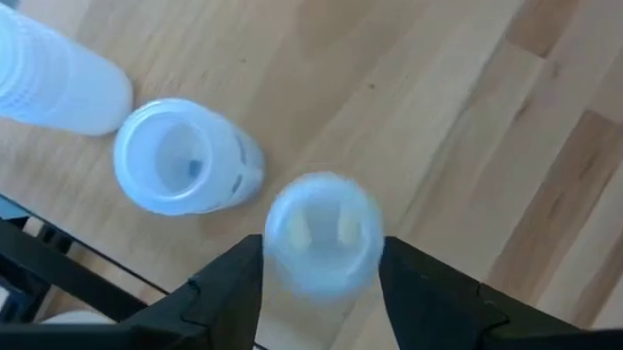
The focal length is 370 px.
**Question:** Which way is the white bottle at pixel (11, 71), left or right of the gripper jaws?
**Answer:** left

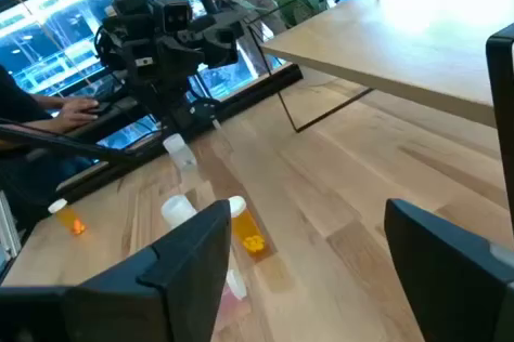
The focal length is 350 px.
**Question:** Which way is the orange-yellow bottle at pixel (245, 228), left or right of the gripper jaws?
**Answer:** left

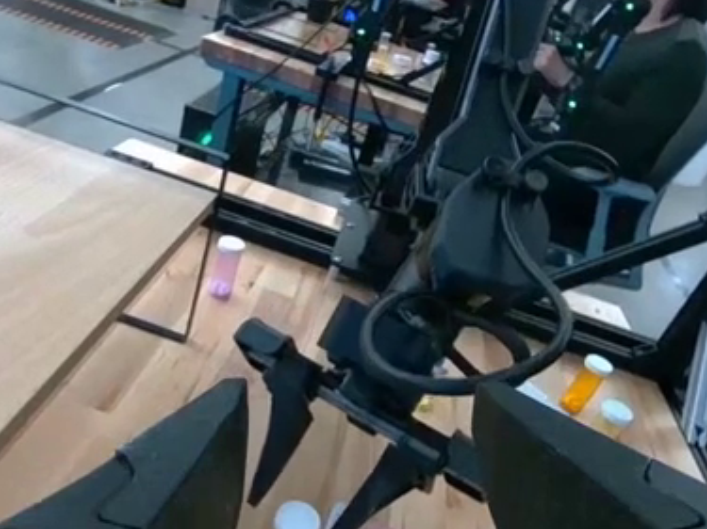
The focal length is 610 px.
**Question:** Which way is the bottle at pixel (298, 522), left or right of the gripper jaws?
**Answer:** left

